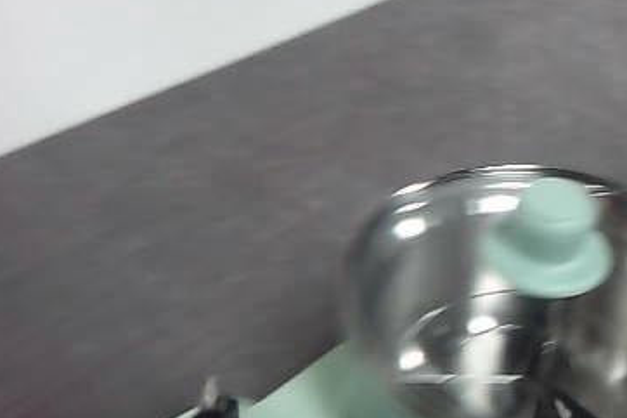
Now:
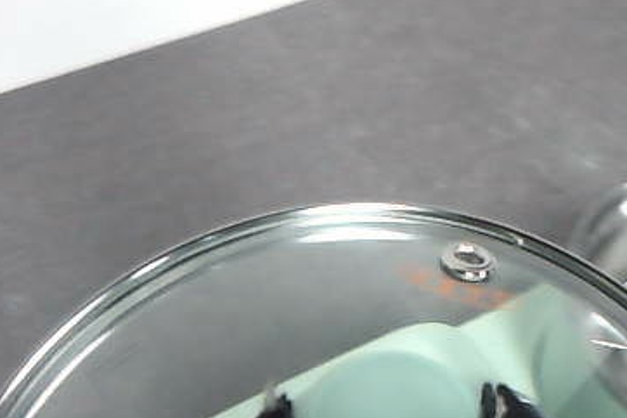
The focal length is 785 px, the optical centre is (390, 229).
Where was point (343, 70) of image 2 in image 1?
[119, 185]
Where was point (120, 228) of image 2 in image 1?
out of view
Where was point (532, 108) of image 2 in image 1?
[323, 187]
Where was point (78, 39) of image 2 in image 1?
out of view
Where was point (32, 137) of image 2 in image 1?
out of view
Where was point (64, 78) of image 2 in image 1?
out of view
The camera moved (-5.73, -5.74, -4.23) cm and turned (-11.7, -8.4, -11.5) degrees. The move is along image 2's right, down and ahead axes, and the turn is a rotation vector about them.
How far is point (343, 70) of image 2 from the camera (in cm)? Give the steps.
Match in image 1: (119, 185)
Lens distortion: small
With the camera's turn undone = (119, 185) rotated by (11.7, 8.4, 11.5) degrees = (264, -17)
Shift in y = -17 - 70 = -87 px
Pixels from centre = -17 - 229 = -246 px
Depth = (focal length × move down - pixels from centre × move ahead) / shift = (785 × (-5.74) - (-246) × (-4.23)) / (-87) = (-4505.9 - 1040.58) / (-87) = -5546.48 / (-87) = 63.8 cm
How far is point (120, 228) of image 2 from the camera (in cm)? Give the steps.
Match in image 1: out of view, so can't triangulate
Depth ≈ 53.4 cm
